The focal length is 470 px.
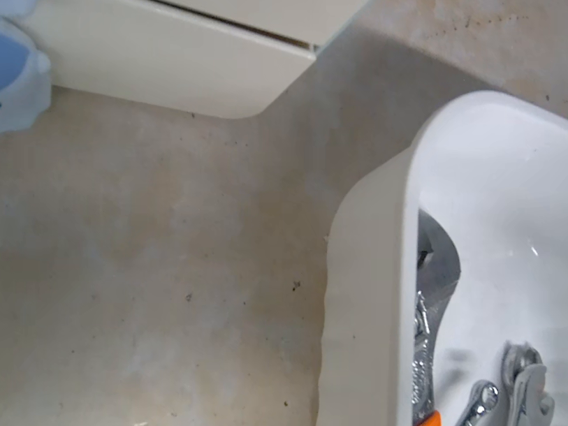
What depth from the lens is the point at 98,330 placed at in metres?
0.154

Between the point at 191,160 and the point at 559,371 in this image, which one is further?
the point at 559,371

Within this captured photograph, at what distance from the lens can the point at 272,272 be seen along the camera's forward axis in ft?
0.602

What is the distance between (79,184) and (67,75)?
3.2 centimetres

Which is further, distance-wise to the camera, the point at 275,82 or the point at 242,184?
the point at 242,184

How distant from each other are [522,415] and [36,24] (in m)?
0.238

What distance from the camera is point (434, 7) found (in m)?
0.253

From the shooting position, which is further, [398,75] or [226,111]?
[398,75]

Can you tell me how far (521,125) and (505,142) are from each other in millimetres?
11

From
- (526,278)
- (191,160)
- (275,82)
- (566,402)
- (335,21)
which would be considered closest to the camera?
(335,21)

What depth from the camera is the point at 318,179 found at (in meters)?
0.201

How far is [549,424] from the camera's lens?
21.6 cm

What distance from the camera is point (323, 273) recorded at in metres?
0.193

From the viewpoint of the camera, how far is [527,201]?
0.218m

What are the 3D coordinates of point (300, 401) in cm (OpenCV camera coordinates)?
(0.7, 7.0, 17.8)

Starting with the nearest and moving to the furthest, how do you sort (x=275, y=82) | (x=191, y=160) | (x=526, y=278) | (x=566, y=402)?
(x=275, y=82), (x=191, y=160), (x=566, y=402), (x=526, y=278)

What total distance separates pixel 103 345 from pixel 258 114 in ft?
0.329

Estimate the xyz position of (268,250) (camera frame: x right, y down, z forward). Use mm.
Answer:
(-6, 15, 185)

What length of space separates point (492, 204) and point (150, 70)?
16.3 centimetres

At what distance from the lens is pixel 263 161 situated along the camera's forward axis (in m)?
0.191

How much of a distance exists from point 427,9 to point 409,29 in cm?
2.0

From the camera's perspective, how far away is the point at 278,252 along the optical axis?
18.7cm

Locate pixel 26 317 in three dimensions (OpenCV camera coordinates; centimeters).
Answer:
(-7.9, 3.1, 14.6)
